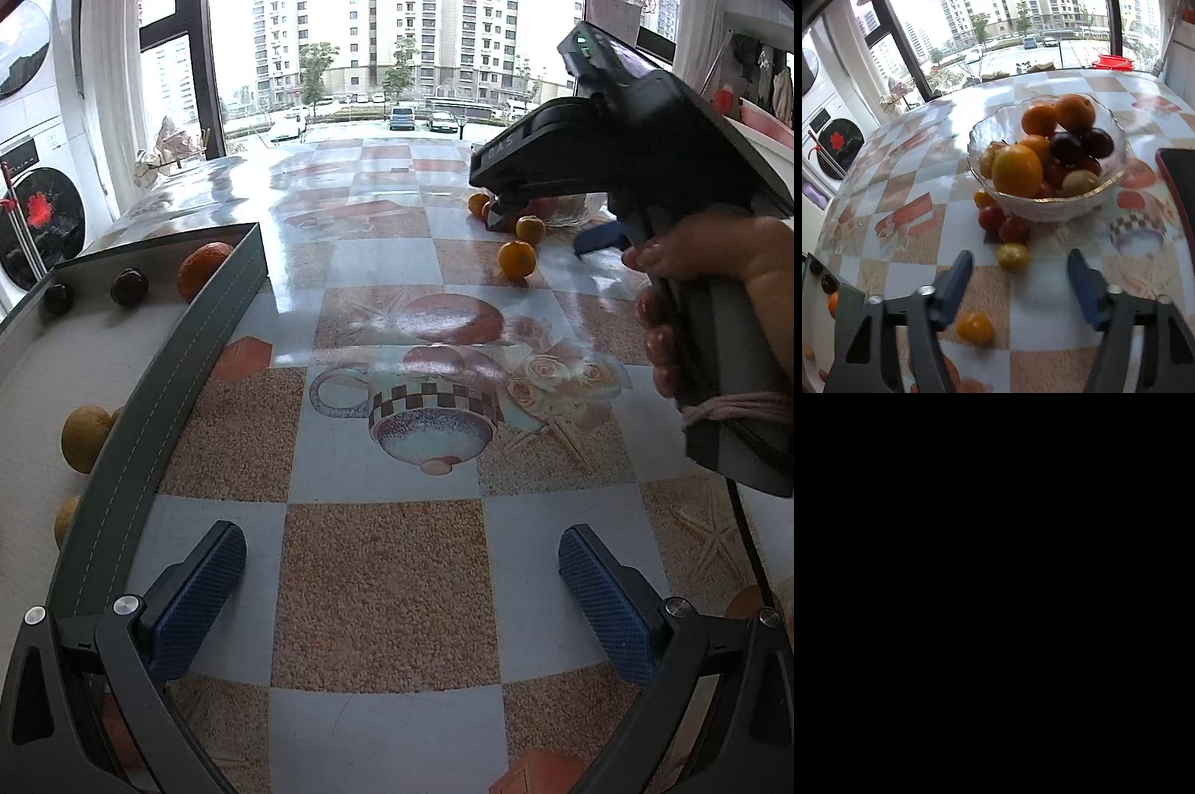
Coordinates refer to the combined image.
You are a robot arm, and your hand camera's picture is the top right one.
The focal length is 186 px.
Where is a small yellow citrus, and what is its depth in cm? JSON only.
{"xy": [1013, 256], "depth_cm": 11.4}
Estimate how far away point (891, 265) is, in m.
0.15
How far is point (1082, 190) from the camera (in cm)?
12.0
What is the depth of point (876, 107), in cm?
110.6
